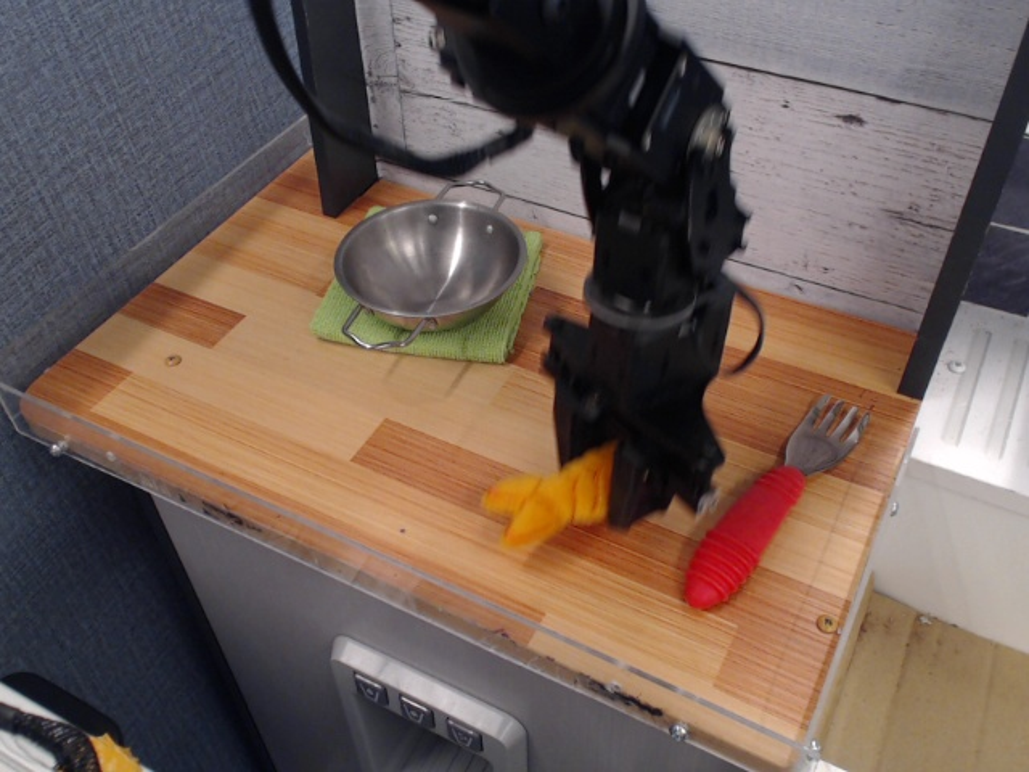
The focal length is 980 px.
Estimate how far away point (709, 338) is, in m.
0.366
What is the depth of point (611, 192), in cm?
34.1
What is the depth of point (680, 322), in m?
0.339
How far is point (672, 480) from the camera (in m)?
0.368
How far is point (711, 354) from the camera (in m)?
0.373
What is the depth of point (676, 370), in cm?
36.6
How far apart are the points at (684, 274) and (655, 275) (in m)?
0.013
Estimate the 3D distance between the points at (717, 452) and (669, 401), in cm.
3.0
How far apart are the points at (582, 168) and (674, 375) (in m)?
0.090
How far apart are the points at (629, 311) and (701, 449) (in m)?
0.058
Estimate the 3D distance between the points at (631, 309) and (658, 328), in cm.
1.2
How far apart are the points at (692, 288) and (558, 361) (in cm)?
8.4
